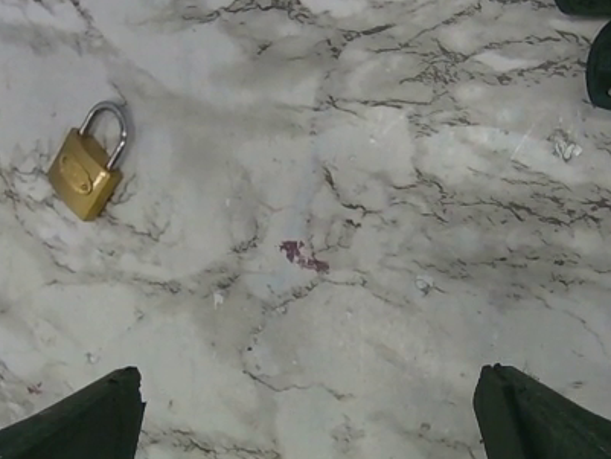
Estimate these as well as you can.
The distance between the lens and the brass padlock located at (83, 176) is 30 cm.
